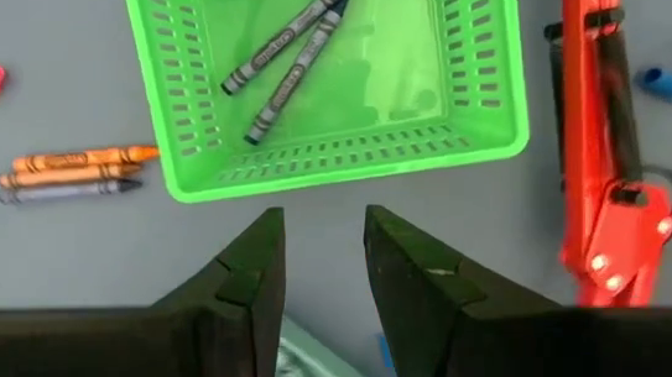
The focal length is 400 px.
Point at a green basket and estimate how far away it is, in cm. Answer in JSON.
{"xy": [187, 177], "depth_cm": 18.4}
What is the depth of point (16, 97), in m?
0.240
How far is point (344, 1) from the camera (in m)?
0.204
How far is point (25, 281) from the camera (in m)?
0.263
